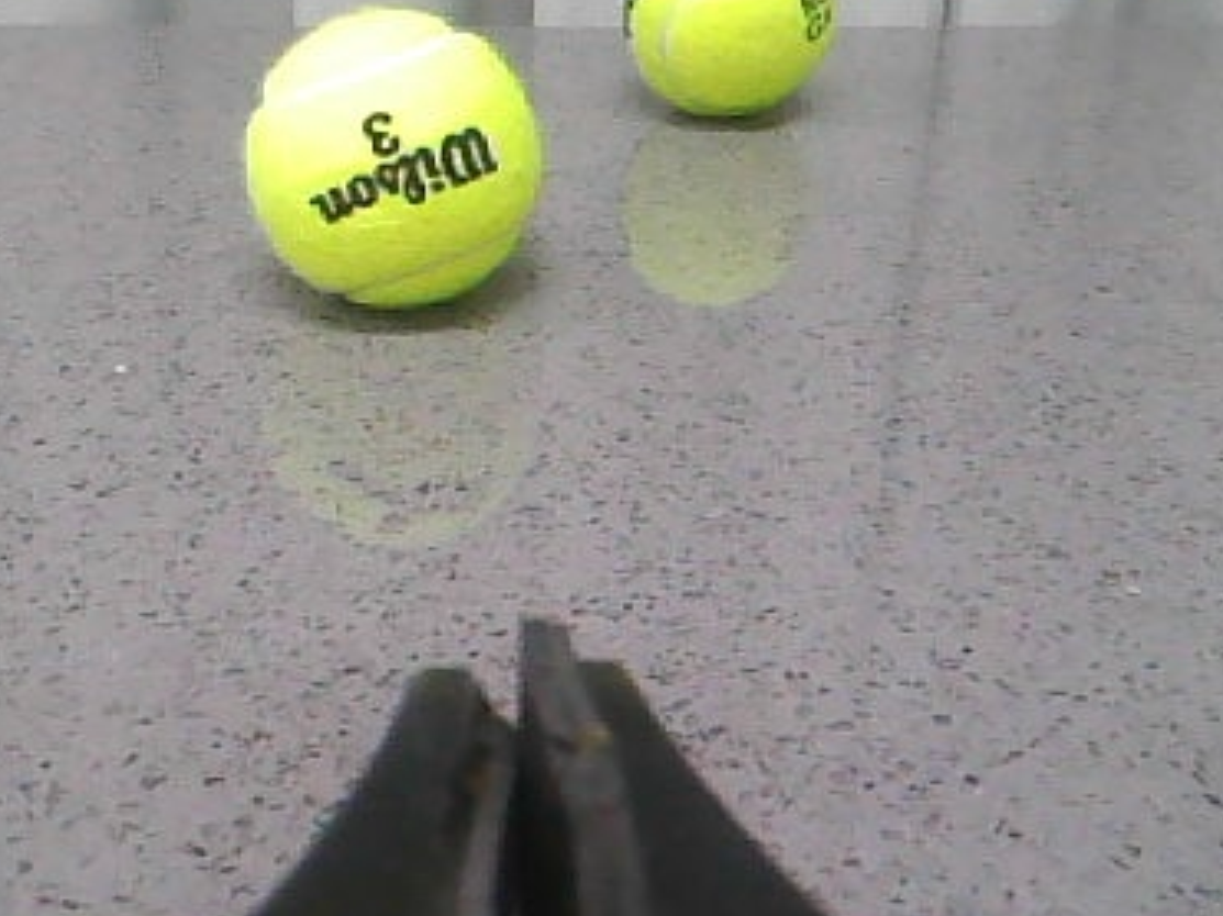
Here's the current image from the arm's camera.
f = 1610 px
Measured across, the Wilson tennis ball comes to 0.07 m.
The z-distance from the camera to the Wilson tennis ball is 0.36 m.
